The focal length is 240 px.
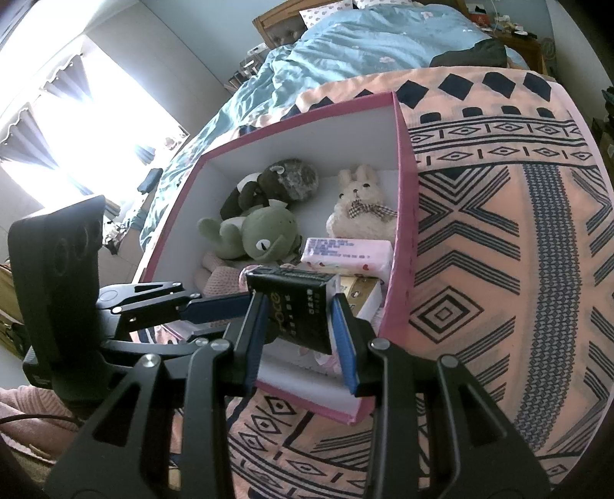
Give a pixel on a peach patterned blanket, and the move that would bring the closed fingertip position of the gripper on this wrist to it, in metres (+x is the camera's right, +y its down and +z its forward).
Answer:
[499,250], offset (0.182, -0.028, 0.027)

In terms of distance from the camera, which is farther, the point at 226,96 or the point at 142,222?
the point at 226,96

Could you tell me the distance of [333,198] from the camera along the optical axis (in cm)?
28.4

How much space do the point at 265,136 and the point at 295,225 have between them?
11.4 centimetres

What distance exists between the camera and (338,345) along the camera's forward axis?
9.3 cm

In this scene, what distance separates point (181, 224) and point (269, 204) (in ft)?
0.44

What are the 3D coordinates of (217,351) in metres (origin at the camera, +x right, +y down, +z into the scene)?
(-0.028, 0.039, 0.073)

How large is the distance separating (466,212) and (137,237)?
2.32 m

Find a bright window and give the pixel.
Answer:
[77,127]

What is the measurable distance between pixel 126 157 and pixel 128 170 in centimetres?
14.9

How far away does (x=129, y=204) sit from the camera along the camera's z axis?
1.95 m

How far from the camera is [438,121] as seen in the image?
246mm

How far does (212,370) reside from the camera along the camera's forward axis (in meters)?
0.06

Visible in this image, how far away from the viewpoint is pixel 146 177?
6.589ft

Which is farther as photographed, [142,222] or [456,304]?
[142,222]

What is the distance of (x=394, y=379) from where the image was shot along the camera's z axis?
5.8cm

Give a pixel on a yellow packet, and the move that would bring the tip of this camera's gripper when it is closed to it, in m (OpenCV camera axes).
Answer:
(359, 288), offset (0.045, -0.001, 0.044)

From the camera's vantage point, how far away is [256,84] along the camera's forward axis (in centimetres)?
110.6

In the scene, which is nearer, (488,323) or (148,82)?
(488,323)

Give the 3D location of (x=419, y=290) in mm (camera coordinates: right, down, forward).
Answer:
(109, 44, 189)
